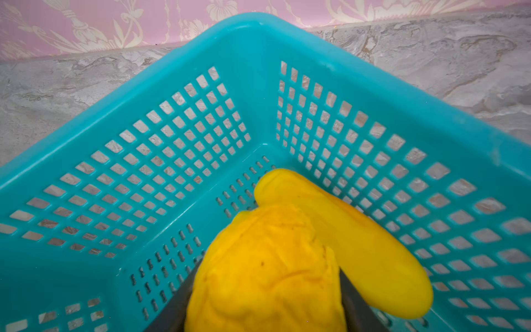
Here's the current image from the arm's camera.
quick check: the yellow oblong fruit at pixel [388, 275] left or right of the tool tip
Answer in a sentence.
To bring the tool in line with the yellow oblong fruit at pixel [388, 275], nudge it right.

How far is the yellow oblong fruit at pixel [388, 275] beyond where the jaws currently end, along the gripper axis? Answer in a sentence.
The forward distance from the fingertips along the approach axis to the yellow oblong fruit at pixel [388, 275] is 1 centimeter.

